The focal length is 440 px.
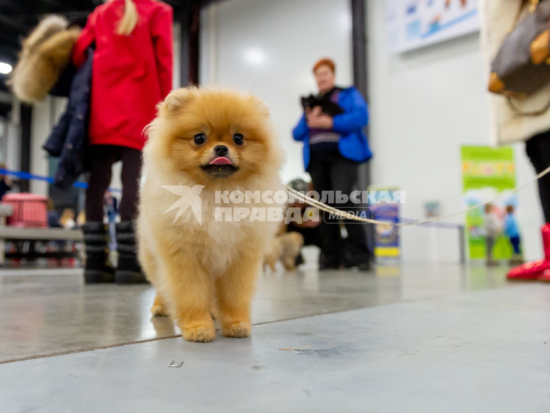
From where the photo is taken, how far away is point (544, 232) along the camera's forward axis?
106 inches

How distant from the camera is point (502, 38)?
2.70 metres

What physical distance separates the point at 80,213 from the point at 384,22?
6.91 meters

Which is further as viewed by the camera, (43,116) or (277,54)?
(43,116)

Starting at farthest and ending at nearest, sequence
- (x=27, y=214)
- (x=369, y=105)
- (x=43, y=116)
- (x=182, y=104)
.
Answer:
(x=43, y=116) > (x=369, y=105) > (x=27, y=214) > (x=182, y=104)

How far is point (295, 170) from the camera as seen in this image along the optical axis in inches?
351

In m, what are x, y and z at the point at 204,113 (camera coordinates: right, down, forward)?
(-0.19, -0.25, 1.20)

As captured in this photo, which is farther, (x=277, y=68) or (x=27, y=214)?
(x=277, y=68)

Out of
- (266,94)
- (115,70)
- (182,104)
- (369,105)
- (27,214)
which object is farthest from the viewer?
(266,94)

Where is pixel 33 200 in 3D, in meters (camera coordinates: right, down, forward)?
(-3.70, -0.10, 6.79)

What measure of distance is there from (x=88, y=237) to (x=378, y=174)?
602 centimetres

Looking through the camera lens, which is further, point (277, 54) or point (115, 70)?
point (277, 54)

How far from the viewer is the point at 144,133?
207 centimetres

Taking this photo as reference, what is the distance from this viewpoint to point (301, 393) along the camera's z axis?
0.72 m

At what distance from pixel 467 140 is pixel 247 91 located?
652 centimetres

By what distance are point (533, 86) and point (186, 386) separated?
252 centimetres

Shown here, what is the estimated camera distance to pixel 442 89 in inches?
285

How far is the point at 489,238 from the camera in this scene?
230 inches

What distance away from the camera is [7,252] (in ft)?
22.9

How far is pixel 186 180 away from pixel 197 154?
9 centimetres

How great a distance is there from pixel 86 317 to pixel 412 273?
10.3 ft

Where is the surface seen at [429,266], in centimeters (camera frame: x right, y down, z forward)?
(190, 74, 538)

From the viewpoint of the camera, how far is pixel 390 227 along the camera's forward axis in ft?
21.5
